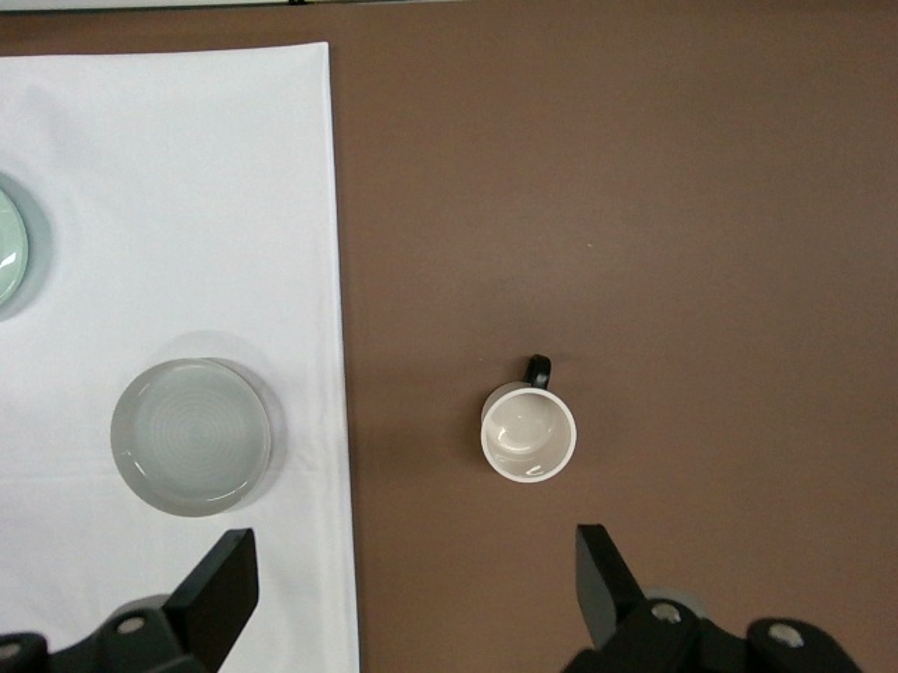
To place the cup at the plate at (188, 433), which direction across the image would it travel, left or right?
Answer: left
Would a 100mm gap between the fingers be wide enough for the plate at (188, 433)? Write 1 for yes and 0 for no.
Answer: 0
